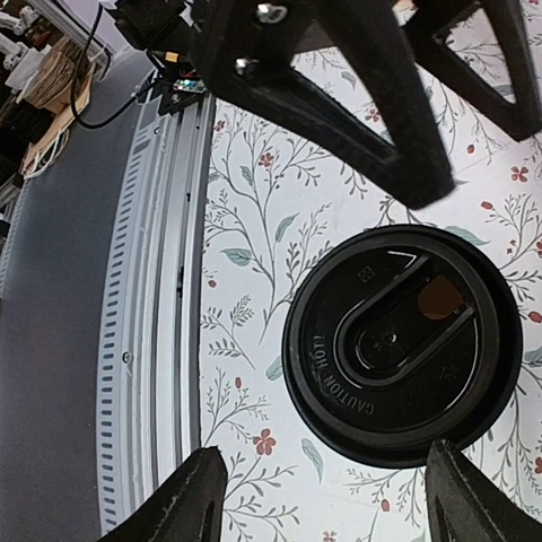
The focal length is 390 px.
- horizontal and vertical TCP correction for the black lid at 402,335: right 26 mm, up 16 mm
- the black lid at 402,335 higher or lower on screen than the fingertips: higher
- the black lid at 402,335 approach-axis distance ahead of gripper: 38 mm
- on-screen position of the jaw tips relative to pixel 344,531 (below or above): above
